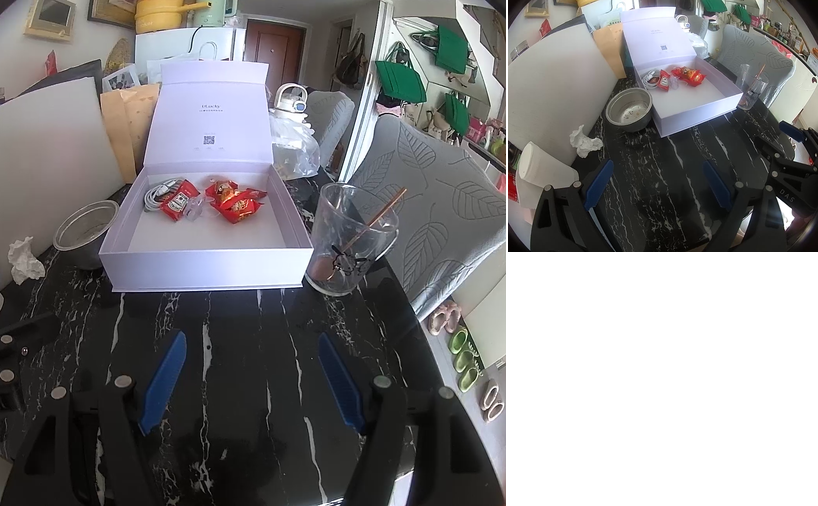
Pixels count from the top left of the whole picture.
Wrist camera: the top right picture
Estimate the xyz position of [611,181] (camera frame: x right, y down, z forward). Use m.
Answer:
(-0.091, 0.108, 0.195)

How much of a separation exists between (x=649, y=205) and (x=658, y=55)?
1.286ft

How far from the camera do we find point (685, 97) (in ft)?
1.010

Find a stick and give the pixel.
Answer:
(760, 71)

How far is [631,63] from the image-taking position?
1.295ft

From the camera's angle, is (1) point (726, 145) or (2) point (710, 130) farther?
(2) point (710, 130)

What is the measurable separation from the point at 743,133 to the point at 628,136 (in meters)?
0.274

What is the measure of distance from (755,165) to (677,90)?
28.2cm

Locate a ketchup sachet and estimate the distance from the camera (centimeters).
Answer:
(663, 82), 31.9 centimeters

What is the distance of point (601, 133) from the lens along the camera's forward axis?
0.853 ft

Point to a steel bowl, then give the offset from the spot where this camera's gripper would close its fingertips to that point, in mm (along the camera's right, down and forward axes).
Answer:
(630, 109), offset (-71, -72, 157)

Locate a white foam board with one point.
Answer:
(556, 81)

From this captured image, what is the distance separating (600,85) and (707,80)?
0.331m

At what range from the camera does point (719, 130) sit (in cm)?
24.7

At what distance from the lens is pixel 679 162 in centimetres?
21.2

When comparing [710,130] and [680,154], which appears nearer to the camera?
[680,154]

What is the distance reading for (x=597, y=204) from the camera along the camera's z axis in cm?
16.6

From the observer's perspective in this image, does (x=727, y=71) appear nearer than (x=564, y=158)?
No

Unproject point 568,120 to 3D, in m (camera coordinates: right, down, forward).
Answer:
(-0.188, -0.009, 0.195)

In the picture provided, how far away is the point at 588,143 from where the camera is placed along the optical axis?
0.217 metres

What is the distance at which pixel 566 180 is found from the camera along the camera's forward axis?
0.503ft

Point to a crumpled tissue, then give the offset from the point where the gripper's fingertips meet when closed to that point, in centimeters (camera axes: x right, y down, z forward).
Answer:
(585, 143), offset (-15.3, 0.5, 8.3)

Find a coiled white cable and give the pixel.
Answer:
(648, 77)
